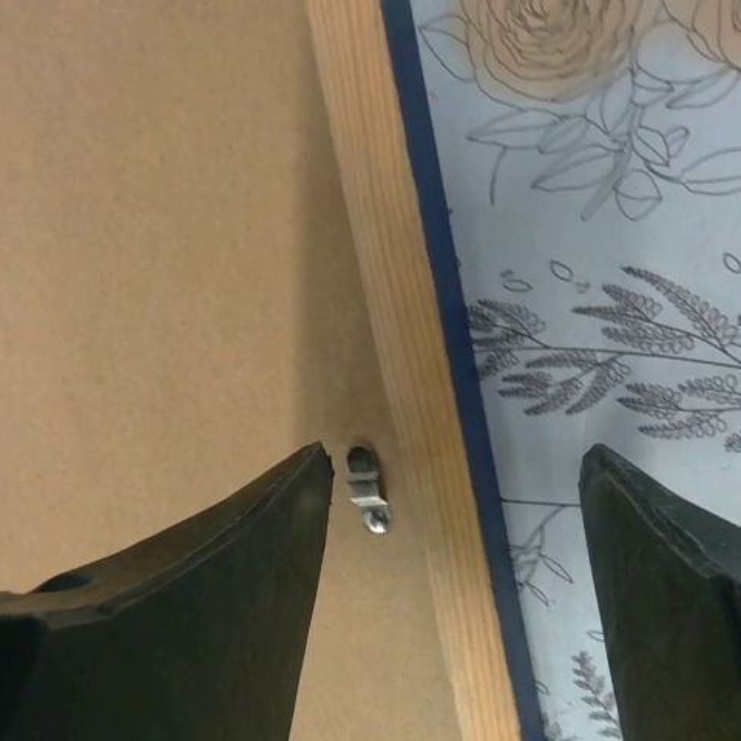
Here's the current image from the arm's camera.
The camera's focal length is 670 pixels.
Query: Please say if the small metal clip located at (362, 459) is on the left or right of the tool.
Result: left
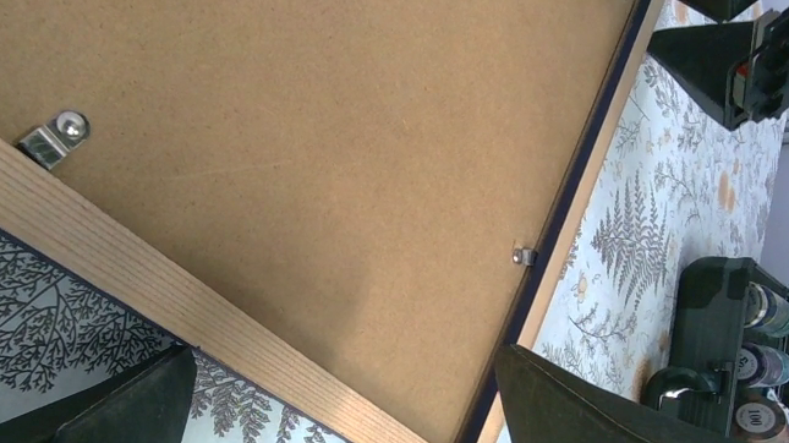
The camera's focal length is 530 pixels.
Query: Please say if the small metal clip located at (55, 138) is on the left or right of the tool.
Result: left
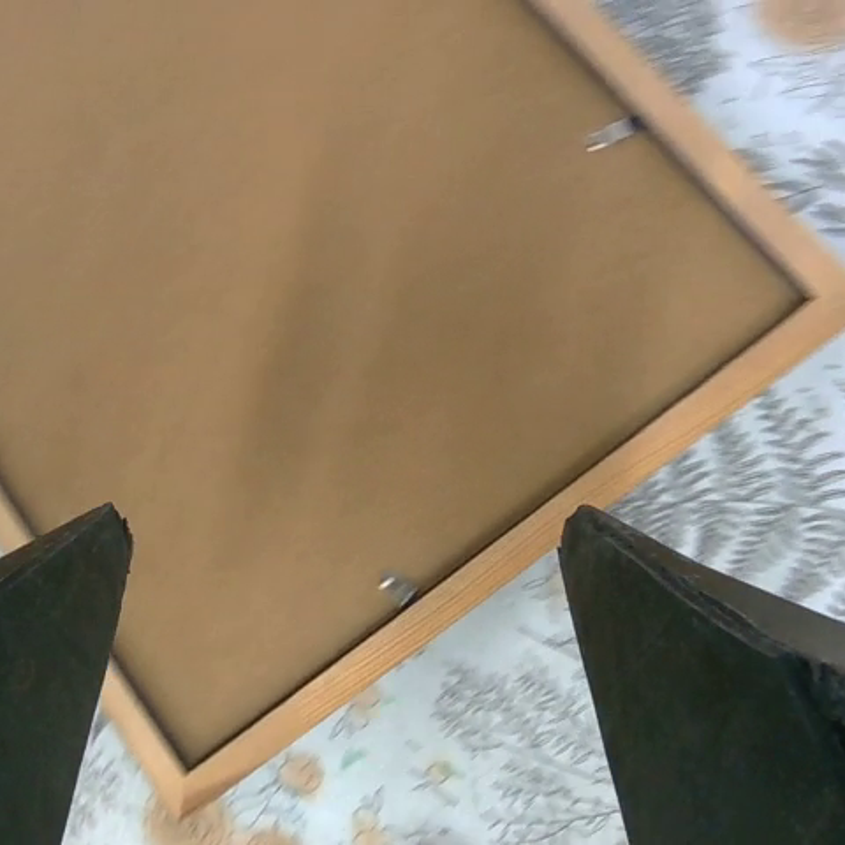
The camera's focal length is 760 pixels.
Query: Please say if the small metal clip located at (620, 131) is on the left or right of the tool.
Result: right
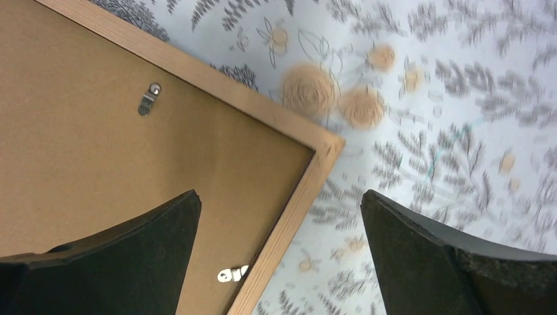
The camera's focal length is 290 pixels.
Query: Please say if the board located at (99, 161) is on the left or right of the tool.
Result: left
